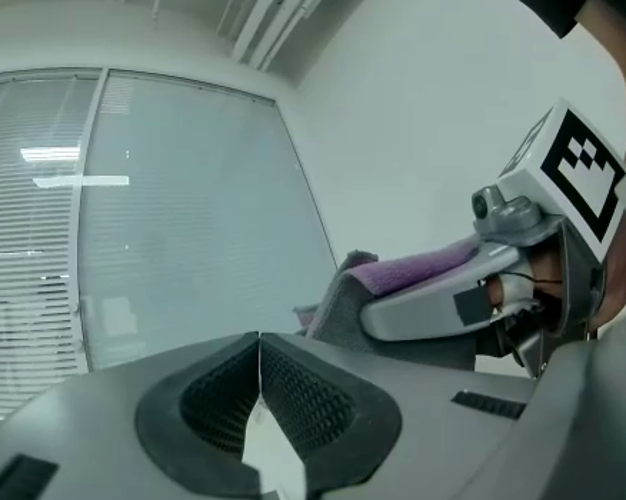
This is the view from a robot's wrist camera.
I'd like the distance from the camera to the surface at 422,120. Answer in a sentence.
The depth of the surface at 422,120 is 900 millimetres.
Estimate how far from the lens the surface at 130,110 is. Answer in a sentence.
From the lens, the surface at 130,110 is about 627 millimetres away.
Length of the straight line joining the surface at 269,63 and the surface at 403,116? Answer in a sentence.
Between the surface at 269,63 and the surface at 403,116, the distance is 1128 millimetres.
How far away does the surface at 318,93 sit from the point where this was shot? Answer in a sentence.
The distance from the camera to the surface at 318,93 is 1278 millimetres.
